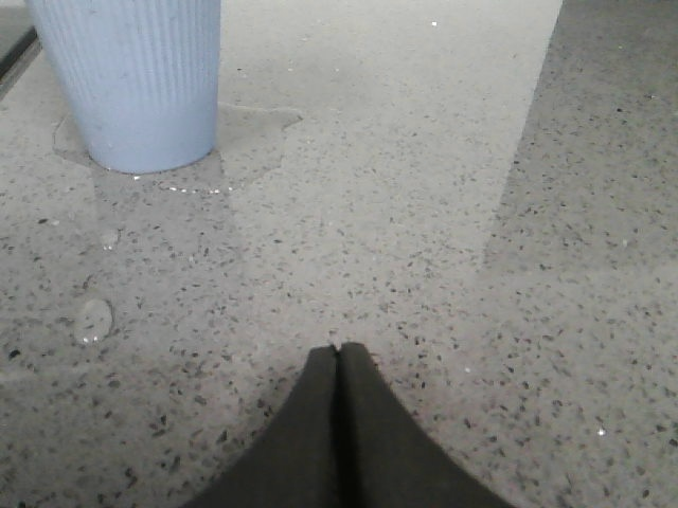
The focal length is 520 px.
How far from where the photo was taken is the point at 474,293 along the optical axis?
0.584 feet

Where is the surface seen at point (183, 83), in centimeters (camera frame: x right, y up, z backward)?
(-6.2, 6.3, -20.4)

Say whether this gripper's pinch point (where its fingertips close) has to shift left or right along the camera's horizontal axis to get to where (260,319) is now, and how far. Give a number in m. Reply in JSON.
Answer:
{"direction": "left", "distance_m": 0.027}

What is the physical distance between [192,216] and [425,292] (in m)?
0.095

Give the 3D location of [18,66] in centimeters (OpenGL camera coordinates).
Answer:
(-19.3, 10.5, -31.1)

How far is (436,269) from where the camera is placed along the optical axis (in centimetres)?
18.7

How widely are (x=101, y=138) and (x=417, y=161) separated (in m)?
0.140

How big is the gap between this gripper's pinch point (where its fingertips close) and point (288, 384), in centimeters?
3.1

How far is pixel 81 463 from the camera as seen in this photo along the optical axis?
0.400 feet

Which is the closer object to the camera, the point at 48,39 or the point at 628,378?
the point at 628,378

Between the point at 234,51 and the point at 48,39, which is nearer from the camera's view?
the point at 48,39

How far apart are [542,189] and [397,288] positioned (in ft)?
0.330

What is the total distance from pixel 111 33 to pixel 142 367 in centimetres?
11.5

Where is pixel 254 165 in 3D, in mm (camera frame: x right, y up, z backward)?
(-40, 35, -237)

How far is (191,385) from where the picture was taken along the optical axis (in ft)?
0.463

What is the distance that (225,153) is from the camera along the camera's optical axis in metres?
0.243

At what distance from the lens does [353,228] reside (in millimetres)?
204

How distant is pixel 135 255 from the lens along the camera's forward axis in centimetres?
18.2

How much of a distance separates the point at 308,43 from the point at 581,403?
1.043 ft

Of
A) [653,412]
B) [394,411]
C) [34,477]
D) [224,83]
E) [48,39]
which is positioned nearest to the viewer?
[394,411]

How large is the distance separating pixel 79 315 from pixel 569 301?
0.519ft

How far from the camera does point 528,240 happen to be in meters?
0.204

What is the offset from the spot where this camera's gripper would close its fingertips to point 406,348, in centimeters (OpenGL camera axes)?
(1.8, 0.0, -3.9)

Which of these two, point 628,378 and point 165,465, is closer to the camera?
point 165,465

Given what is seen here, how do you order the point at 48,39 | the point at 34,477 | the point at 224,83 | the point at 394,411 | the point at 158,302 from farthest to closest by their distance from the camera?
the point at 224,83, the point at 48,39, the point at 158,302, the point at 34,477, the point at 394,411

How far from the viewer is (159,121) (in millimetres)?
209

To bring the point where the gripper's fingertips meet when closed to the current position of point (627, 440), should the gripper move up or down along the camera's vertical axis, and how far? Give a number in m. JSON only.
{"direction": "down", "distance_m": 0.020}
